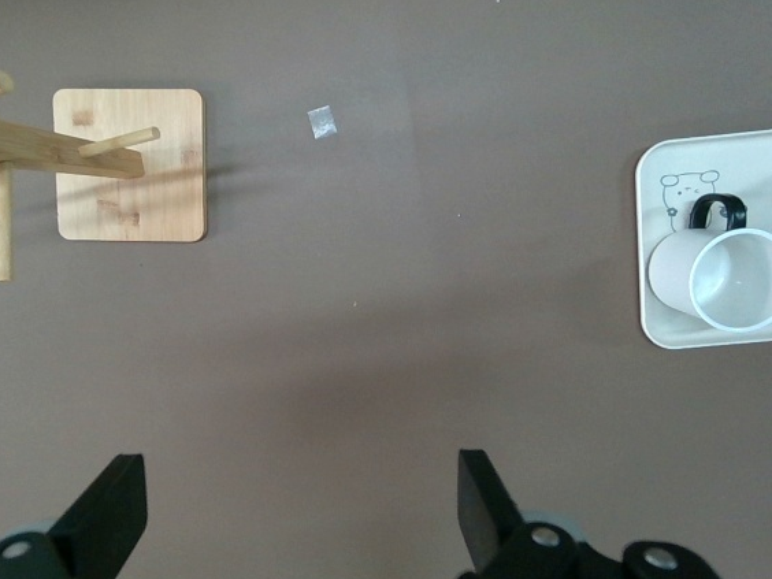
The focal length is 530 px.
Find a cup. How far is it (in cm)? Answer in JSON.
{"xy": [709, 274], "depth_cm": 55.8}
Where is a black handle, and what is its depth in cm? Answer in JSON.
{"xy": [737, 212], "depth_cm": 53.5}
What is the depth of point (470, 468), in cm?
13.6
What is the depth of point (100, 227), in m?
0.57
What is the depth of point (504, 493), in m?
0.12
